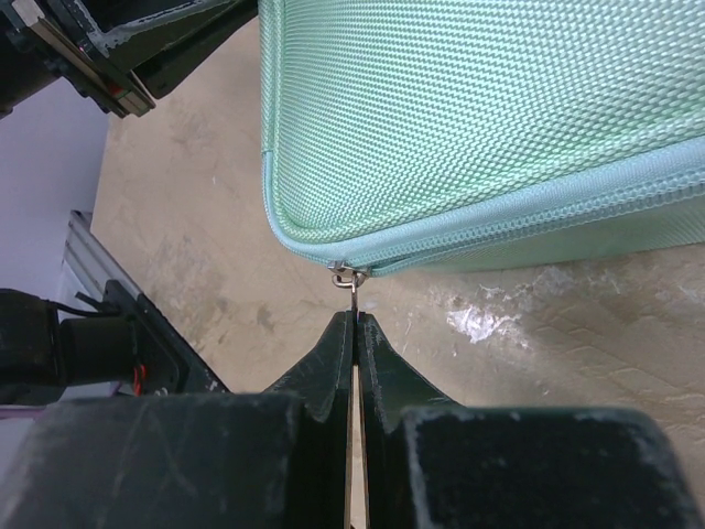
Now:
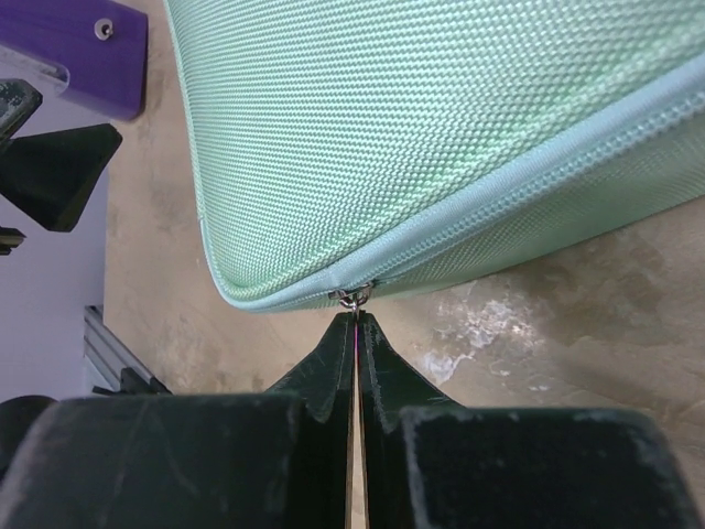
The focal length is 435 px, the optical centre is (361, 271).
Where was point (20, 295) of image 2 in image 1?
[3, 185]
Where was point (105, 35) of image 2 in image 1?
out of view
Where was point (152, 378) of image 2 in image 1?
[140, 294]
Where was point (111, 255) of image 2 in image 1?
[110, 160]
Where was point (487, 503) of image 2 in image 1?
on the gripper
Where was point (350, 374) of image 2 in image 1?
on the gripper
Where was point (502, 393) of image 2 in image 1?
[543, 360]
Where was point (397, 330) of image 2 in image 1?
[436, 281]
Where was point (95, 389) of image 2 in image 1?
[72, 297]
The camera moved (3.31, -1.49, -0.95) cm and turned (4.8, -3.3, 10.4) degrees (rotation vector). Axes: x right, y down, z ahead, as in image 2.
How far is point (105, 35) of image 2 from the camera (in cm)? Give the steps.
Match in image 1: out of view, so can't triangulate
Estimated depth ≈ 42.5 cm
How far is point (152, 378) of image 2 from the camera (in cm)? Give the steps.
Match in image 1: (140, 294)
Lens distortion: small
With the camera's turn undone = (140, 294) rotated by (-4.8, 3.3, -10.4) degrees = (179, 366)
Disparity in x = 179 - 152 = 27 px
Pixels from centre = 179 - 361 = -182 px
Depth = (focal length * move right - pixels from centre * move ahead) / disparity = (435 * 3.31 - (-182) * (-0.95)) / 27 = (1439.85 - 172.9) / 27 = 1266.95 / 27 = 46.9 cm
